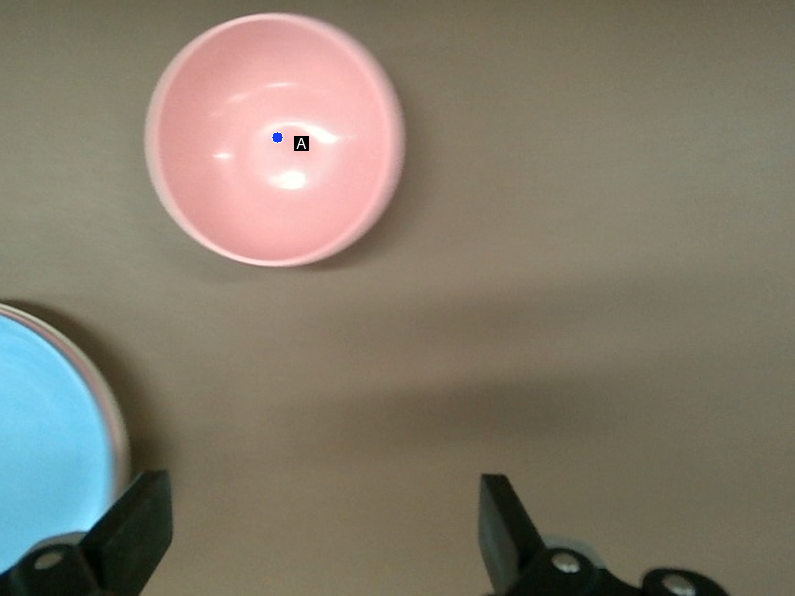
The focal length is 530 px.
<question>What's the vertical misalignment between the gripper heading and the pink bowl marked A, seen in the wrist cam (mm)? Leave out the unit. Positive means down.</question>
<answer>-139</answer>
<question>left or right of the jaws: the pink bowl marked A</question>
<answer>left</answer>
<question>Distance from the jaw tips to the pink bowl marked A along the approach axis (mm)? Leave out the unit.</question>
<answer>182</answer>
